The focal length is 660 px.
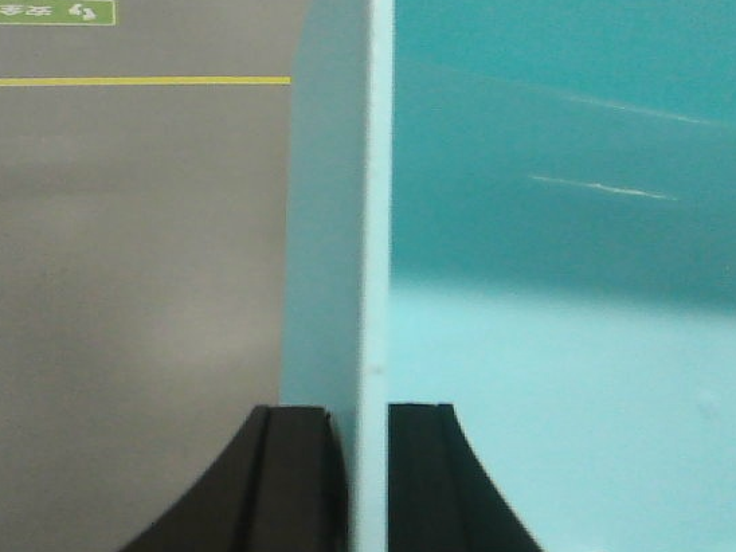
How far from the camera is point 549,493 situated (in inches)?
8.24

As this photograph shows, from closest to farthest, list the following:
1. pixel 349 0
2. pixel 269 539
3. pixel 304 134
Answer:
pixel 269 539, pixel 349 0, pixel 304 134

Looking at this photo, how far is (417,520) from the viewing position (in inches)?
3.14

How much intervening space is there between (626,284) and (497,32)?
95 millimetres

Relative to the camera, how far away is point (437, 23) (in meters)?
0.203

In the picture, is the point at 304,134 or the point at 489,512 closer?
the point at 489,512

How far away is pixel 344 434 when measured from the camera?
10.0cm

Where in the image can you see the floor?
[101,258]

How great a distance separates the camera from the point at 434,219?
22.5 cm

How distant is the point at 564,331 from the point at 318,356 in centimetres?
12.9

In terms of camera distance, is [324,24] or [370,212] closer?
[370,212]

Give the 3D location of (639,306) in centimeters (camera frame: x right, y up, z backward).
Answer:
(9.3, -1.0, -23.3)

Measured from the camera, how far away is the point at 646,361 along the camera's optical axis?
0.232 meters

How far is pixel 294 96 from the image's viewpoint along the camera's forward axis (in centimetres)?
23.6

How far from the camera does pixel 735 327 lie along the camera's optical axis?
0.808ft

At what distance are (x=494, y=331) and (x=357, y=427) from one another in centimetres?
13.5

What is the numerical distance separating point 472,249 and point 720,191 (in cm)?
10.7

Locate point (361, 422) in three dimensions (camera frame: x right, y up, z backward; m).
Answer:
(-0.001, -0.020, -0.090)
